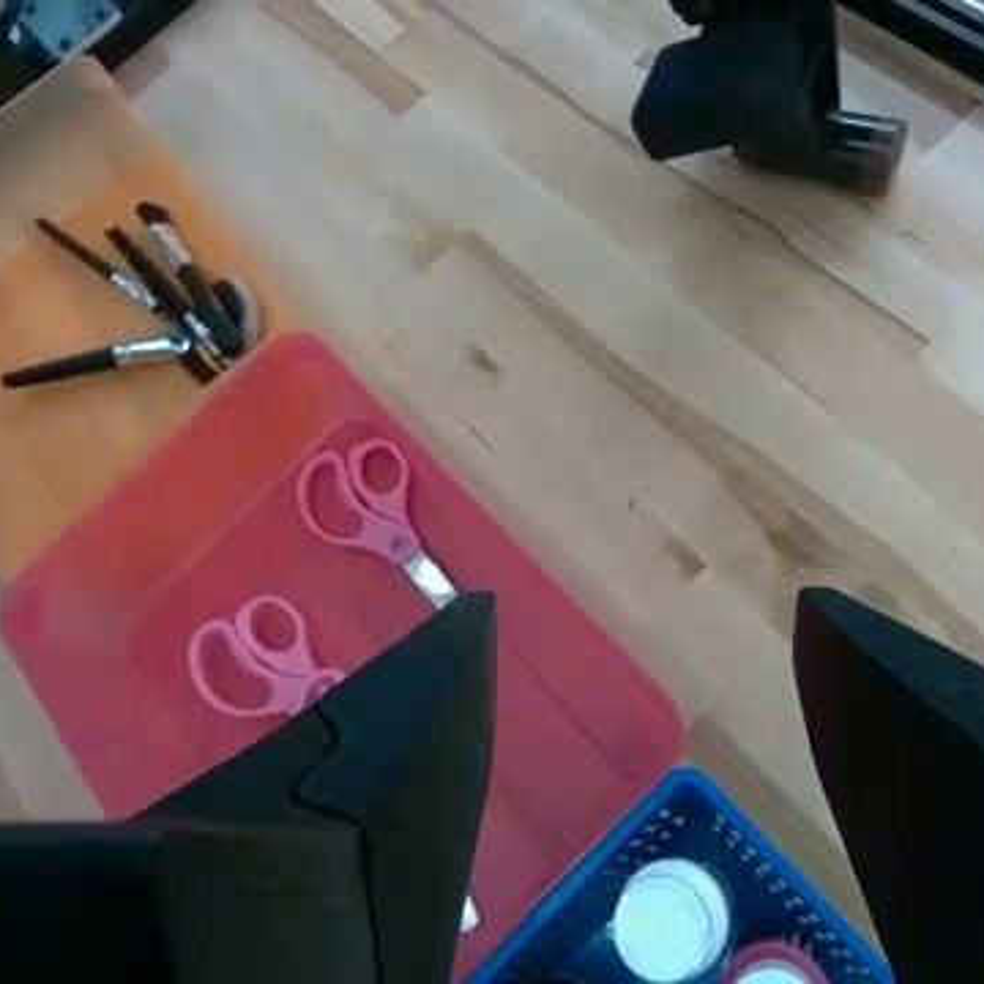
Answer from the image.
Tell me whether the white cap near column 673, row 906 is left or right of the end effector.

right

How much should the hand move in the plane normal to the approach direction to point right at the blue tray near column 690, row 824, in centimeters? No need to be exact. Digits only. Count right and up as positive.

(3, -15)

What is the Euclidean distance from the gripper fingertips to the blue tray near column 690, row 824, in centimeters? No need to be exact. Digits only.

21

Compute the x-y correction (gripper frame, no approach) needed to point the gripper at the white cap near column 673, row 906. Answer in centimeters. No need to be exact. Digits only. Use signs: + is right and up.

(1, -14)

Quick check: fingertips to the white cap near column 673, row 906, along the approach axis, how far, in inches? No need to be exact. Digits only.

4

